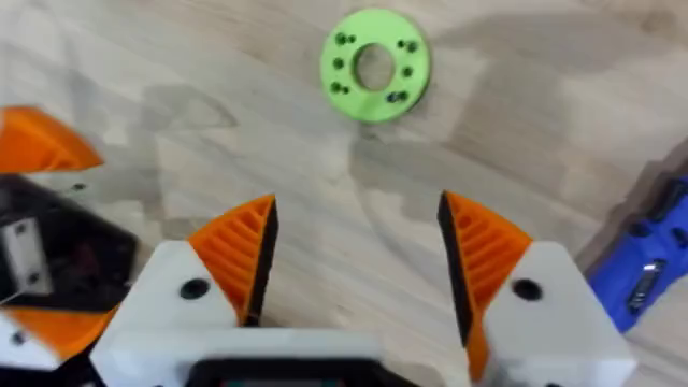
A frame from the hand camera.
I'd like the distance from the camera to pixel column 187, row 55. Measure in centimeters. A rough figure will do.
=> 38 cm
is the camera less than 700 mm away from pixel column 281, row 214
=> Yep
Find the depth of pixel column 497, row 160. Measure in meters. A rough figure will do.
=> 0.34 m
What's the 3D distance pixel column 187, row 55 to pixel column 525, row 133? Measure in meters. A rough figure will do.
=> 0.32 m
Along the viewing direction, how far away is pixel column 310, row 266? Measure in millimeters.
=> 413 mm
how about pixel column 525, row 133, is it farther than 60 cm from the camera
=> Nope
